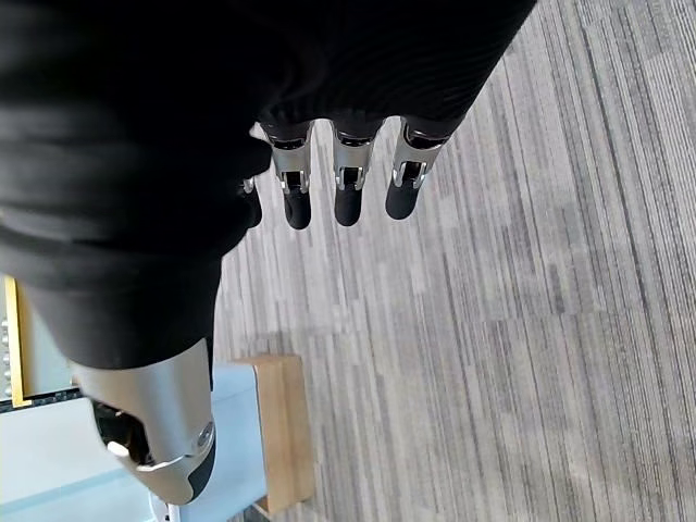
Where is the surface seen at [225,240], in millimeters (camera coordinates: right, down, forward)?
(-19, -7, 61)

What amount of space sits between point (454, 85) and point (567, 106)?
2.094 feet

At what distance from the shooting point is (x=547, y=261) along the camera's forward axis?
1.912ft

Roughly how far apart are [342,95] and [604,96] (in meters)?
0.652

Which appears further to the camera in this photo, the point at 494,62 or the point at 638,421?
the point at 638,421

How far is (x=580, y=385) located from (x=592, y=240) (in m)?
0.235

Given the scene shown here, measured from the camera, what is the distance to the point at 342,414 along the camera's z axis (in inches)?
38.60

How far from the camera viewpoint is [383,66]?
68 millimetres

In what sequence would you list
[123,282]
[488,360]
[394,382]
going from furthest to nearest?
[394,382] > [488,360] > [123,282]

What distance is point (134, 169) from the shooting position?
4.6cm

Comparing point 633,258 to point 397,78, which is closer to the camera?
point 397,78

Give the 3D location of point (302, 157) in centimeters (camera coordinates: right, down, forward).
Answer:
(-1.2, -5.2, 14.9)

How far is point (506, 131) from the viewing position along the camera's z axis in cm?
61.8

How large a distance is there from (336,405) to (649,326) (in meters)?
0.731

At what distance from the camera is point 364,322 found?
0.888m

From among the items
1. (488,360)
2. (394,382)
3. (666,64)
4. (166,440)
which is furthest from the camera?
(394,382)

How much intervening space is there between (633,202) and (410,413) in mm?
588

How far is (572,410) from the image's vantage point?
575 millimetres

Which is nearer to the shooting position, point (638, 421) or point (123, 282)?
point (123, 282)

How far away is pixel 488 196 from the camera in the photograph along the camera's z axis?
2.108 ft

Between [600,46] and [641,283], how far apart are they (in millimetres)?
365

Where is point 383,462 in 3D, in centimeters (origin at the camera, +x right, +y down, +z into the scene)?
(13.2, 47.4, 88.1)

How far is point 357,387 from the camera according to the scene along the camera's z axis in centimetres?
92.7
